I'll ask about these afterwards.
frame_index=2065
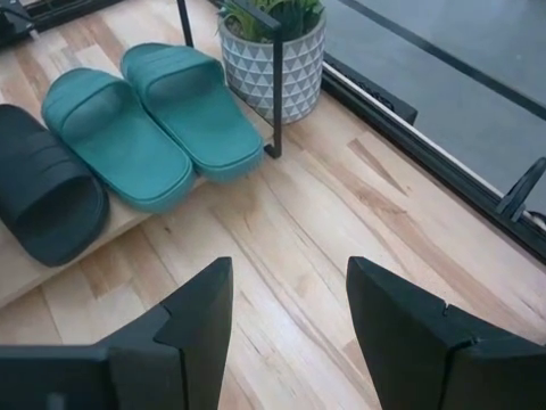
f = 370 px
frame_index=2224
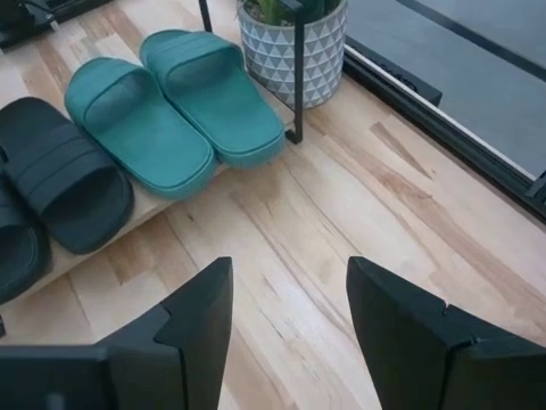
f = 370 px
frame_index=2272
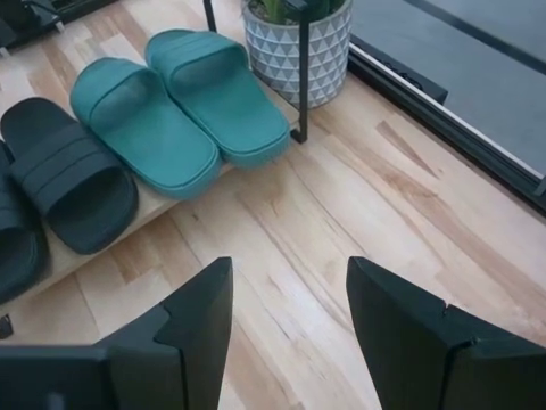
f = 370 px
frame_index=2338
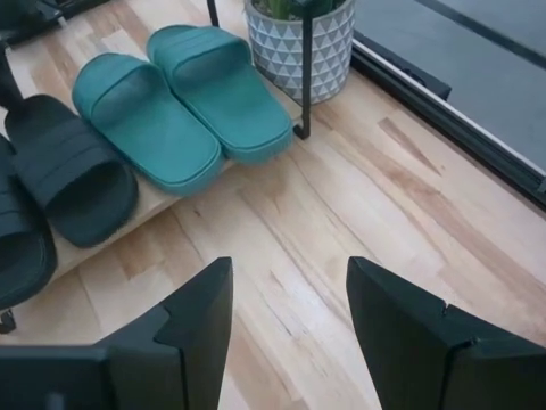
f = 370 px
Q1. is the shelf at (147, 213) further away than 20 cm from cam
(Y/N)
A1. Y

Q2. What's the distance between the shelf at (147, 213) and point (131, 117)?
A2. 12.0 cm

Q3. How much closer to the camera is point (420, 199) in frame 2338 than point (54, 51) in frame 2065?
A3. 20.7 cm

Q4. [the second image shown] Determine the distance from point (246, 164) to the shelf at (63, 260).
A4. 20.9 cm

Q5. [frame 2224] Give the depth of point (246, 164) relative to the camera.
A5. 38.4 cm

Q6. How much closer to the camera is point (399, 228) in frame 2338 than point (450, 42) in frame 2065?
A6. 165.1 cm

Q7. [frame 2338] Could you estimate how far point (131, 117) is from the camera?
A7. 41.6 cm

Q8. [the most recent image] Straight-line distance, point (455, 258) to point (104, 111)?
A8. 40.2 cm

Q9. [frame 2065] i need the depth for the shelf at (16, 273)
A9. 35.0 cm

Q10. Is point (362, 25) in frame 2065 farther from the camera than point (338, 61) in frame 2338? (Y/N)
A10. Y

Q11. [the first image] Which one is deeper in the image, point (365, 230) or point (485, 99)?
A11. Point (485, 99)

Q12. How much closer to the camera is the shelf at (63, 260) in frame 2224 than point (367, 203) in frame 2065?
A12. 8.3 cm

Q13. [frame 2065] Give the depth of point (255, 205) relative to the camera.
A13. 44.2 cm

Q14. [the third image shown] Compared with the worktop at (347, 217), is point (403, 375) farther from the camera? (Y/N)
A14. N

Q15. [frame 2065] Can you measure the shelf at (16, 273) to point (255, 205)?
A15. 25.9 cm

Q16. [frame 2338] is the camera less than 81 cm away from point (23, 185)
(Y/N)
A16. Y

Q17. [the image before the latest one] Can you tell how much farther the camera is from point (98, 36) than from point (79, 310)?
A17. 25.9 cm

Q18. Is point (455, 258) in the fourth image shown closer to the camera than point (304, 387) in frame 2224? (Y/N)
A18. N

